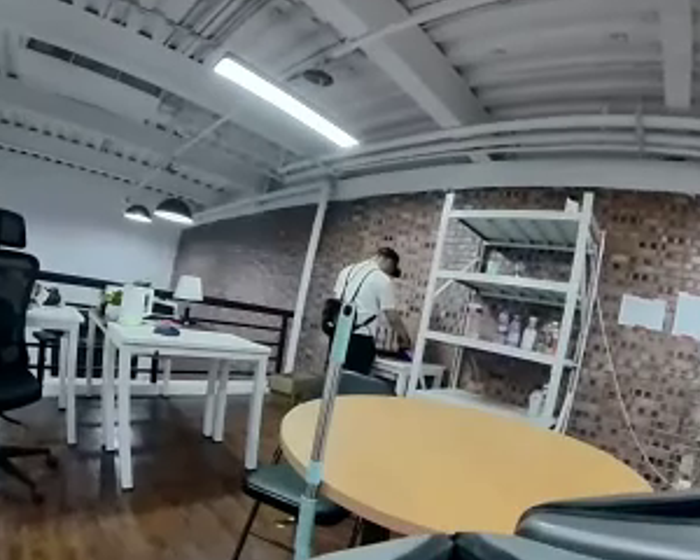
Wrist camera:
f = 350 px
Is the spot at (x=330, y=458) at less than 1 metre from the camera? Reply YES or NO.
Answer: YES
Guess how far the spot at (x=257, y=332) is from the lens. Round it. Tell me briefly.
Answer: The depth is 4.8 metres.
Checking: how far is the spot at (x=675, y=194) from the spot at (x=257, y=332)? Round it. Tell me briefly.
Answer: Around 4.7 metres, point to point.
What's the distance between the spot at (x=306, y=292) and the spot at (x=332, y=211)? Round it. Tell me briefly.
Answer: 1.0 metres
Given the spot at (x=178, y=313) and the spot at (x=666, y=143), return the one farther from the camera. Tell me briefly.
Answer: The spot at (x=178, y=313), I'd say.
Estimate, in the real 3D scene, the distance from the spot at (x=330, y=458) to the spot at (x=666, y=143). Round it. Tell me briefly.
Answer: Roughly 2.7 metres in a straight line.
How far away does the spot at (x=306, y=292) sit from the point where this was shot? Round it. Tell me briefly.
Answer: Close to 4.4 metres.
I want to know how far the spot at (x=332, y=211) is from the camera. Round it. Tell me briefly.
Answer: Somewhere near 4.5 metres.
